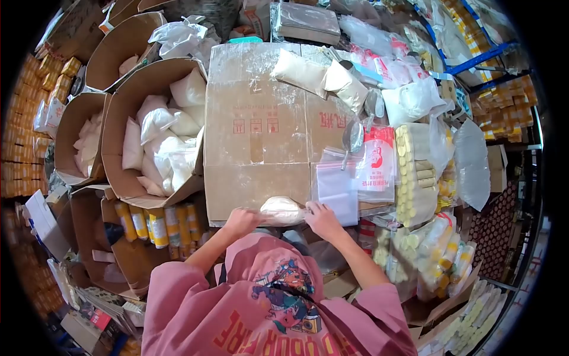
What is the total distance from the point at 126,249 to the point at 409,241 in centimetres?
173.4

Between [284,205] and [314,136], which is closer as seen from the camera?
[284,205]

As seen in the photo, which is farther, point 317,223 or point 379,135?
point 379,135

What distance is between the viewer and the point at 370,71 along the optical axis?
0.812 meters

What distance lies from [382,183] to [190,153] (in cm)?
107.4

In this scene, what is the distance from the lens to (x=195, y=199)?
3.629ft

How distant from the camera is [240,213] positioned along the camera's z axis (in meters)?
0.506

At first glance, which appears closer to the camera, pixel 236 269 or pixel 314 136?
pixel 236 269

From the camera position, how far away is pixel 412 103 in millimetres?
727

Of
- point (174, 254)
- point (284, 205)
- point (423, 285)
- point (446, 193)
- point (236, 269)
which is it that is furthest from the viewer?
point (174, 254)

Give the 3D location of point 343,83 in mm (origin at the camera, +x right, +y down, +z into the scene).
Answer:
(319, -440, 760)

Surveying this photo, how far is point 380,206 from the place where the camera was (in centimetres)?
88.0

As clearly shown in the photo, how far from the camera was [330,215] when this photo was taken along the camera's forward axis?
507 millimetres

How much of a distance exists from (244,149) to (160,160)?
2.052 ft

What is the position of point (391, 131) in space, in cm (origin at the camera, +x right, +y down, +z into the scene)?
(60.0, -22.8, 80.6)

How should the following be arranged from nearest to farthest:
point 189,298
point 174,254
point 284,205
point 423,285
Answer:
point 189,298
point 284,205
point 423,285
point 174,254

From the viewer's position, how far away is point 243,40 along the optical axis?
1031 mm

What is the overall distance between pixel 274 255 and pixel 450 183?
138.8cm

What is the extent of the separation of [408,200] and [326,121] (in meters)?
0.617

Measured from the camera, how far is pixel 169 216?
897 mm

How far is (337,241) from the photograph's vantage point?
0.473 metres

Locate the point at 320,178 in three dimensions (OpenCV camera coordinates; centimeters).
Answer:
(19.6, 1.6, 81.1)

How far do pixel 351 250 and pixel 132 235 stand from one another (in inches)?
45.84
